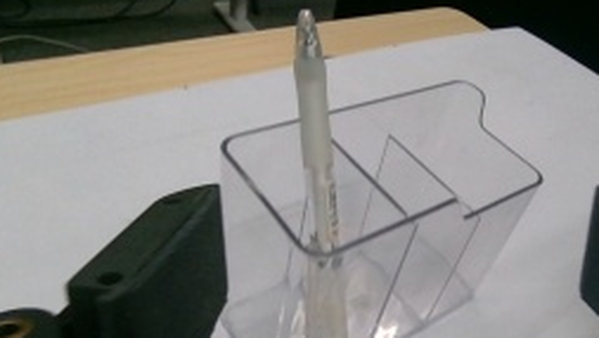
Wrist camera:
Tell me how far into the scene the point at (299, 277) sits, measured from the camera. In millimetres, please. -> 162 mm.
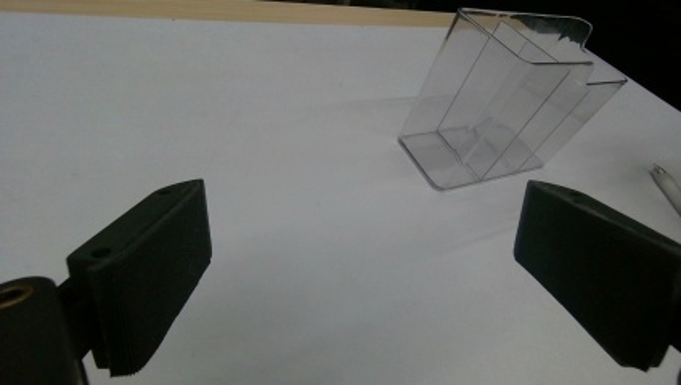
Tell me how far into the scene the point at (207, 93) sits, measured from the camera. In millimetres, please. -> 259 mm.
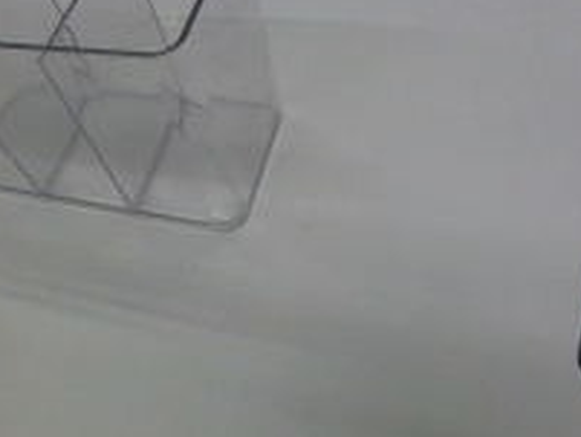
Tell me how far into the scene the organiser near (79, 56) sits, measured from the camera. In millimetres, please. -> 155 mm.
